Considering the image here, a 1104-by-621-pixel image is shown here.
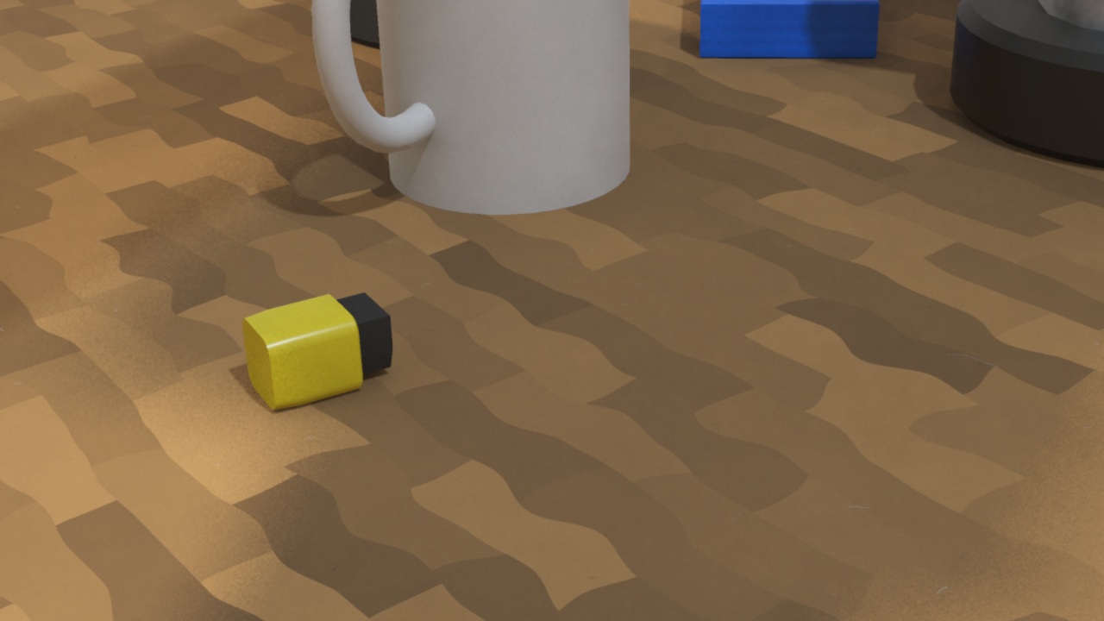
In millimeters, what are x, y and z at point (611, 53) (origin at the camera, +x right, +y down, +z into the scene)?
(17, -74, 460)

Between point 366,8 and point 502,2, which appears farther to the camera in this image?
point 366,8

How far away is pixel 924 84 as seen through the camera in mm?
556

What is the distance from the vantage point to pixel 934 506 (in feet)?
1.061

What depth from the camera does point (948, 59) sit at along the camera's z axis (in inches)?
22.83

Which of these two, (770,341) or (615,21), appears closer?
(770,341)

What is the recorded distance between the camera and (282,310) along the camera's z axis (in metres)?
0.368

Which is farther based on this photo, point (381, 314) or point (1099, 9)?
point (1099, 9)

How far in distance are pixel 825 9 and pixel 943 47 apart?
51 millimetres

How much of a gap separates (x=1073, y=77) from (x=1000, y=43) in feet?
0.092

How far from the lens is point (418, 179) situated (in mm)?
470

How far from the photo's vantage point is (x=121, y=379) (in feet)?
1.250

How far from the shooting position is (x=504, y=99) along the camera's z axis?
0.448 meters

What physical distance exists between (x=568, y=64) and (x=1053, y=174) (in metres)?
0.152

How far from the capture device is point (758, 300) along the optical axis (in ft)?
1.343

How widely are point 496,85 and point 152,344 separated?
121 mm

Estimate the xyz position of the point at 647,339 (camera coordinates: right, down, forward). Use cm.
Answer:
(2.3, 0.7, 39.2)
